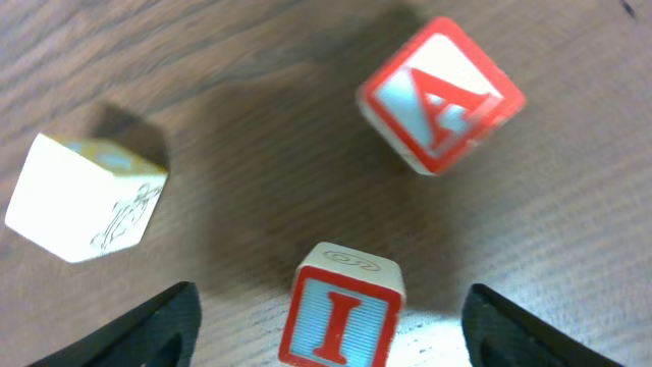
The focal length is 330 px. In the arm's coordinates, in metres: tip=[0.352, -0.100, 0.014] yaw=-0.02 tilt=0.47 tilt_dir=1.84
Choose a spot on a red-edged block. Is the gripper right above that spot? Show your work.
Red-edged block: at (440, 97)
Spot straight below the gripper: (325, 300)
Gap right in the picture ≈ 0.030 m
Gap up in the picture ≈ 0.056 m
Picture right, in the arm's axes = (cos(yaw), sin(yaw)) = (cos(-0.02), sin(-0.02)) = (1.000, -0.020)
Picture up, in the arm's axes = (-sin(yaw), cos(yaw)) = (0.020, 1.000)
Move = gap right * picture right + gap up * picture up = 0.030 * (1.000, -0.020) + 0.056 * (0.020, 1.000) = (0.031, 0.055) m
Goal = tip + move = (0.352, -0.100) + (0.031, 0.055) = (0.383, -0.045) m
Length of the move = sqrt(0.031^2 + 0.055^2) = 0.063 m
Lined up (within 0.02 m)? 0.063 >= 0.02, so no
